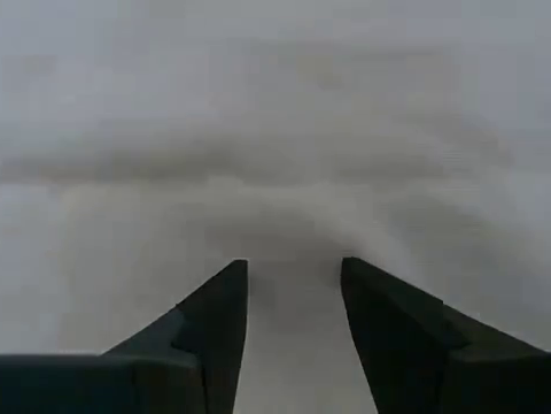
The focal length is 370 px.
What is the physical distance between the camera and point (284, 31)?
0.113 meters

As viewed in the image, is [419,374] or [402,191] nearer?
[419,374]

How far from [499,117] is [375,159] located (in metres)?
0.040

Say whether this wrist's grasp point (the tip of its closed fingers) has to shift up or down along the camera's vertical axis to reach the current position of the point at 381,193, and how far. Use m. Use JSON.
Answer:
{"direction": "up", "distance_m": 0.024}

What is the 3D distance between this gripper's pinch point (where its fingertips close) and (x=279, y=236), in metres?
0.014

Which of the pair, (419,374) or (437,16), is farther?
(437,16)

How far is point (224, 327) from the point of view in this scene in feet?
0.230

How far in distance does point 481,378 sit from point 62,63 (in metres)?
0.130

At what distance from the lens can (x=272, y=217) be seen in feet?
0.379

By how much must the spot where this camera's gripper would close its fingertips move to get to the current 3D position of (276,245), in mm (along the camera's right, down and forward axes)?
(-6, -8, 6)

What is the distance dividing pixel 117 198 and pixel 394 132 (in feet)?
0.288

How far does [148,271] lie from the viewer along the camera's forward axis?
0.376 ft

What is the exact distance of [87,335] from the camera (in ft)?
0.376

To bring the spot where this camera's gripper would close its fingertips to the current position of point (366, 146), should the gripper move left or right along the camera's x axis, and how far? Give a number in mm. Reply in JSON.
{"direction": "right", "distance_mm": 22}

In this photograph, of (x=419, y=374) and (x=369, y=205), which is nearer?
(x=419, y=374)

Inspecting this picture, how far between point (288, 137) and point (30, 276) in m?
0.092

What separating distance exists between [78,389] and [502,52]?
13.6cm

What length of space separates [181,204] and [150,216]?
1.0cm

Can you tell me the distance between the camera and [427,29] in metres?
0.114

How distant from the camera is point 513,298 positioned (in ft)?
0.390

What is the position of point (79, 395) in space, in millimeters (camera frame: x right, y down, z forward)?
(-19, 18, 35)

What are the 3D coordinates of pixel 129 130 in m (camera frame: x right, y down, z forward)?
(-0.045, -0.023, 0.113)

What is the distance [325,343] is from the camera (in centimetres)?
11.8

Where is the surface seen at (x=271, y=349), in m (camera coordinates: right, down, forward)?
(-0.001, 0.045, 0.117)

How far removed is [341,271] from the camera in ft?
0.370
